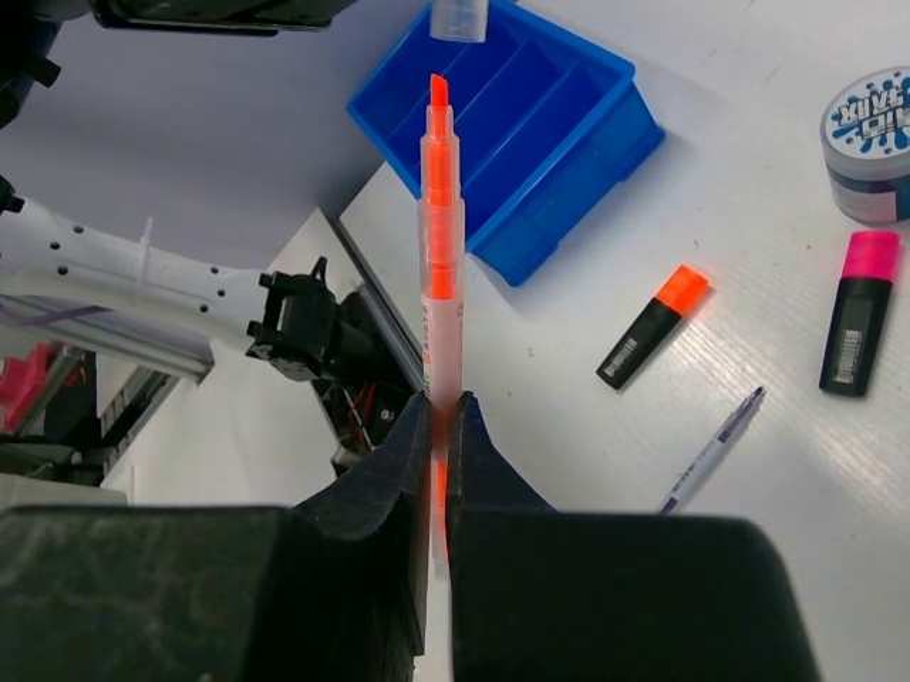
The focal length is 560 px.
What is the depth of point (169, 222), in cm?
71.6
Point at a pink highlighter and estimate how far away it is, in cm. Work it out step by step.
Location: (870, 266)
Edge pixels: (841, 393), (878, 230)
Span in the image = sqrt((878 - 841)^2 + (393 - 230)^2) = 167 px
True span: about 10.6 cm
Depth = focal length * true span / span in the image = 560 * 10.6 / 167 = 35.5 cm
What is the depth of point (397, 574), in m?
0.062
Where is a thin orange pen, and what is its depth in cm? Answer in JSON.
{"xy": [441, 209], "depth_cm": 11.8}
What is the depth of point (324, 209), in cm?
80.0
